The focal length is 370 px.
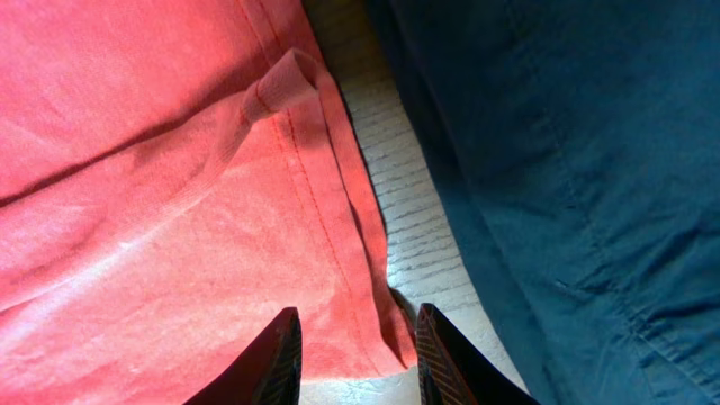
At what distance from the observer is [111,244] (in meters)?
0.152

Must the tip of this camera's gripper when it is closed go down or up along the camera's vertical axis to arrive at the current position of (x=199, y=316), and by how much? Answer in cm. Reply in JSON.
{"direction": "down", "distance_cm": 1.9}

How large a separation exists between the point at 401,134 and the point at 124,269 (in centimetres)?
13.4

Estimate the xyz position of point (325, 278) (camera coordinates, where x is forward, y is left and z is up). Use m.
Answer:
(0.160, 0.014, -0.034)

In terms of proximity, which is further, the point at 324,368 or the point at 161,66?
the point at 324,368

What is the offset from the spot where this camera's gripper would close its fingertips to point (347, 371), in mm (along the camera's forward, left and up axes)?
(85, 5, -50)

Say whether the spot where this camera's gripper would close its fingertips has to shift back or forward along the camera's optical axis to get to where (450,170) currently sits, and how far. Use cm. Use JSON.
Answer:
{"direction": "forward", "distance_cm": 2.4}

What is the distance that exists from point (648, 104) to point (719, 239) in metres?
0.062

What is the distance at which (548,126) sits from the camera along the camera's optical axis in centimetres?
10.8

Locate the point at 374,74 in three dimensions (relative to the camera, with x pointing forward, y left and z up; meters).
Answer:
(0.130, -0.006, 0.045)

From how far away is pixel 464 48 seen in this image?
0.098 metres

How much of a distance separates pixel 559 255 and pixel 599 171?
0.031 metres

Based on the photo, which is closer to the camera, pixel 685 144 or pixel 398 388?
pixel 685 144

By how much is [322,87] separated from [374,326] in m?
0.106

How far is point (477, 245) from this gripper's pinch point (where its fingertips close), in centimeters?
6.0

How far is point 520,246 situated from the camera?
0.122m

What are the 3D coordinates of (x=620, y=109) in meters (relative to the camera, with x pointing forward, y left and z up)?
(0.110, -0.080, 0.028)

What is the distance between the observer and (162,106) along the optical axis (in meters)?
0.134

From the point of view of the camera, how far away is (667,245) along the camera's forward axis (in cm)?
12.9

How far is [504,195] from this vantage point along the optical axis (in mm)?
115

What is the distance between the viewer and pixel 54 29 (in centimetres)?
12.3

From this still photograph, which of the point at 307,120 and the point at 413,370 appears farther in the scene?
the point at 413,370

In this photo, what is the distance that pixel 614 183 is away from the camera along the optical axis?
4.64 inches

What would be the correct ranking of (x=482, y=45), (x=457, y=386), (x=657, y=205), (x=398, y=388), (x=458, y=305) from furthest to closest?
(x=398, y=388)
(x=458, y=305)
(x=657, y=205)
(x=482, y=45)
(x=457, y=386)

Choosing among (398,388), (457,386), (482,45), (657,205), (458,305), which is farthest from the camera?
(398,388)

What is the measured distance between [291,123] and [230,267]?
0.070m

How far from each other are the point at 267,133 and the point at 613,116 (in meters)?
0.115
